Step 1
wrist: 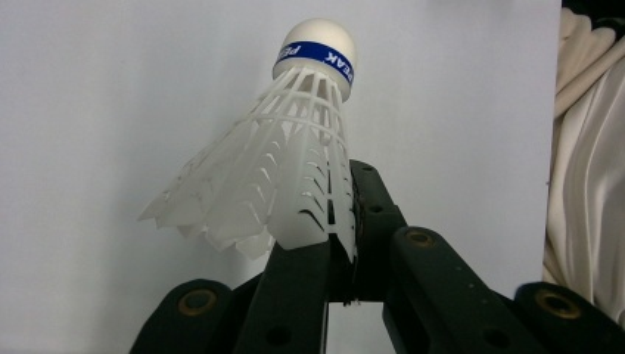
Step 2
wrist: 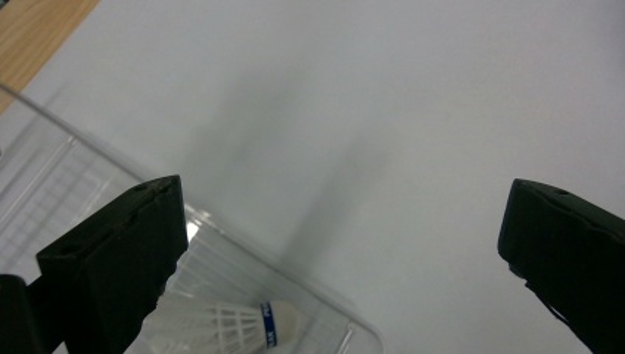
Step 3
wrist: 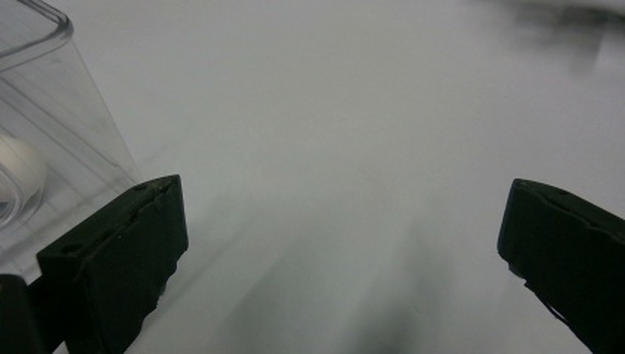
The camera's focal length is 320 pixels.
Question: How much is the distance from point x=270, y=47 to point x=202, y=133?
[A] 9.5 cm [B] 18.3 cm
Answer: [A] 9.5 cm

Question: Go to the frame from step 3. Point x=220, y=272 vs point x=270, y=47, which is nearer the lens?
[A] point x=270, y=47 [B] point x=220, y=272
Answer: [B] point x=220, y=272

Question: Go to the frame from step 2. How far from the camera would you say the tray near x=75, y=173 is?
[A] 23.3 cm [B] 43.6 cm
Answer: [A] 23.3 cm

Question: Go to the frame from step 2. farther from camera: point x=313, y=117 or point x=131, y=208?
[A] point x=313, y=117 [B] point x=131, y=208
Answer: [A] point x=313, y=117

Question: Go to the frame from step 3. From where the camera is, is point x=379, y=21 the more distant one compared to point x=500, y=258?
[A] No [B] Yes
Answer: [B] Yes

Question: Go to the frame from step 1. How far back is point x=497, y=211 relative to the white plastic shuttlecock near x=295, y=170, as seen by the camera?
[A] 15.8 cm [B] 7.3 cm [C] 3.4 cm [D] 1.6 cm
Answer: [A] 15.8 cm

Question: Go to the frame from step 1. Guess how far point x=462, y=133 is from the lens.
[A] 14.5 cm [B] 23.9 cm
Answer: [B] 23.9 cm

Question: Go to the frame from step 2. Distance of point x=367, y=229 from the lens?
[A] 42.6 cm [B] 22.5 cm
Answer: [B] 22.5 cm

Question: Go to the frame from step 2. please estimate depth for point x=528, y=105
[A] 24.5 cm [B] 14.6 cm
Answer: [A] 24.5 cm

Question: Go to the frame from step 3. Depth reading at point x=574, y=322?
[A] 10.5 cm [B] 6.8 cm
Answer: [B] 6.8 cm

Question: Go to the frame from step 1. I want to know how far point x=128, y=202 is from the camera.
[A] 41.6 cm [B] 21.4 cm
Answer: [B] 21.4 cm

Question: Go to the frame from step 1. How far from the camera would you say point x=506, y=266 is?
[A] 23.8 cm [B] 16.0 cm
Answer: [A] 23.8 cm

